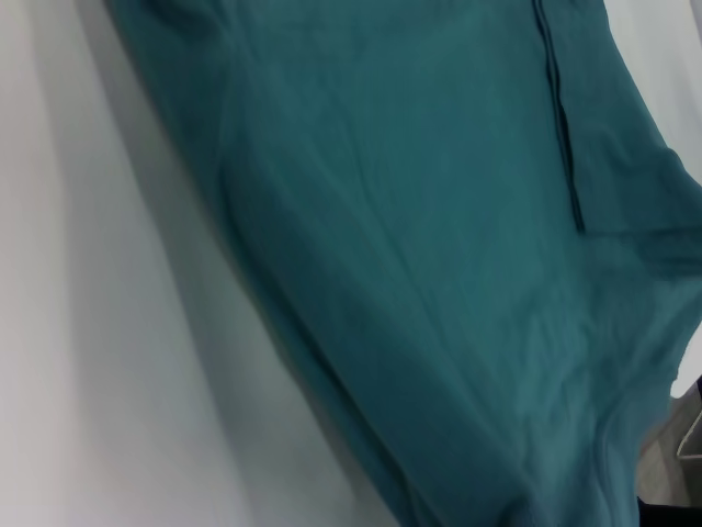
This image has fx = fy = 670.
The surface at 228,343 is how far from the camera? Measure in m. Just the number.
0.213
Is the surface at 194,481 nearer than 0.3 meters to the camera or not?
yep
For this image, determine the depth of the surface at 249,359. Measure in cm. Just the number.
21.8
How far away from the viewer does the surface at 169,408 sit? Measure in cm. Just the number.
19.4
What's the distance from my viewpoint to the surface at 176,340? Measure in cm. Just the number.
19.9
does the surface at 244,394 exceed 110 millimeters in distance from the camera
yep
